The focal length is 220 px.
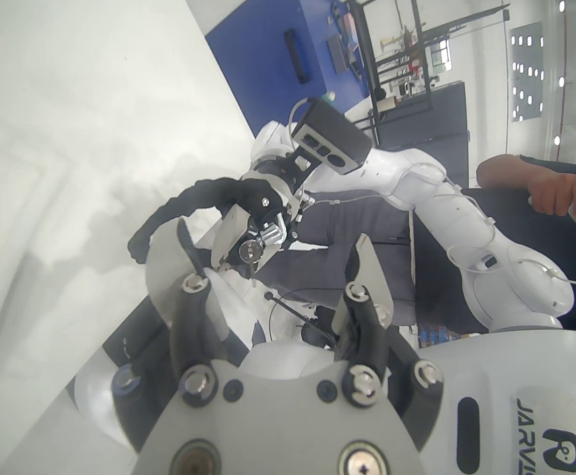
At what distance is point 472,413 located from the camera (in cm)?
21.4

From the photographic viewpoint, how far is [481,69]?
4413 mm

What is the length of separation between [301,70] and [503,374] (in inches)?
30.03

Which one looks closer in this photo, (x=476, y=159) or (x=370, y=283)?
(x=370, y=283)

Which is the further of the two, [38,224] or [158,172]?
[158,172]

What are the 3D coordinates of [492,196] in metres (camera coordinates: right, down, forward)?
(0.459, -0.092, 0.486)

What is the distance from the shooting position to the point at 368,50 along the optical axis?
58.97 inches

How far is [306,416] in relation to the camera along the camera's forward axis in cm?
5.5

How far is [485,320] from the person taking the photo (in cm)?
35.8

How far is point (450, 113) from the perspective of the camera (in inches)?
140.92

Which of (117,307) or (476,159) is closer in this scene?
(117,307)

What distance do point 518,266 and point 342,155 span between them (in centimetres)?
35.6

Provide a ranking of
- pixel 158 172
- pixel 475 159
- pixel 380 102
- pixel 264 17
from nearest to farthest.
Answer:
pixel 158 172
pixel 264 17
pixel 380 102
pixel 475 159

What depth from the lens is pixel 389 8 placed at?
406.7cm

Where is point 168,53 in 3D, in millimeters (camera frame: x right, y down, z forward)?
(-246, -378, 427)

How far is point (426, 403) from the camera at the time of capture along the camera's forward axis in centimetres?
6.5

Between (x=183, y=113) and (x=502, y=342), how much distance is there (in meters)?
0.647

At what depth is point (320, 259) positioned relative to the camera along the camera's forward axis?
80.0 cm

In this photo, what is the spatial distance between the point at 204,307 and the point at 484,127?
23.822ft

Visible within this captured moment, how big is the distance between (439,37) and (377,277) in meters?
3.252

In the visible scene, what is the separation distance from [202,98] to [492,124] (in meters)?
7.013

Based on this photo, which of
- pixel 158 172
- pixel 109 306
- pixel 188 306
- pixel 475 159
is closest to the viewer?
pixel 188 306

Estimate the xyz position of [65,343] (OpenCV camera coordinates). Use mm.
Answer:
(-311, 148, 284)
